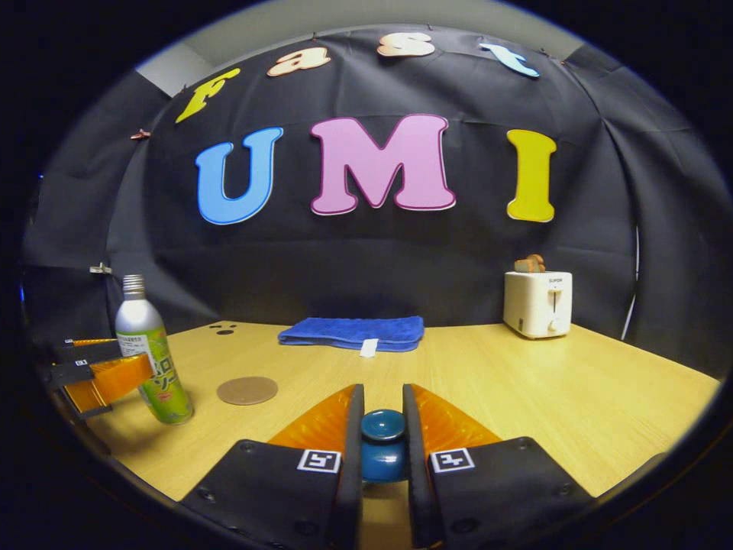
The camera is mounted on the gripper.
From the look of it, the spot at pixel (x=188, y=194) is 66 cm from the camera.
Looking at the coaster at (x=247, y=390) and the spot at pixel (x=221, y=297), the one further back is the spot at pixel (x=221, y=297).
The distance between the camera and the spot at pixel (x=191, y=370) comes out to 36 cm.
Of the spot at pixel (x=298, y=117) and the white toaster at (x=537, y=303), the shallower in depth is the white toaster at (x=537, y=303).
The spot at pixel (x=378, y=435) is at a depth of 8 cm.
